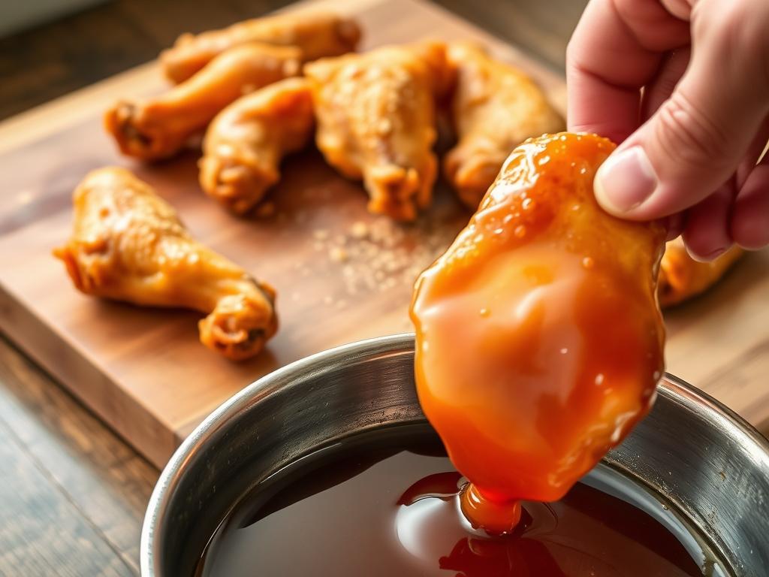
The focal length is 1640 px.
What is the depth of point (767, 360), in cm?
55.5
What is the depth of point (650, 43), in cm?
49.3
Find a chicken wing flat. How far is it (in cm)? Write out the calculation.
Pixel: (541, 327)
Edge pixels: (491, 521), (571, 136)
Span in pixels = √((571 − 491)² + (521 − 136)²) = 393 px
Actual span ≈ 9.5 cm
Distance = focal length × actual span ÷ span in pixels = 1640 × 9.5 ÷ 393 = 39.6 cm
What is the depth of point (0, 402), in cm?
57.0
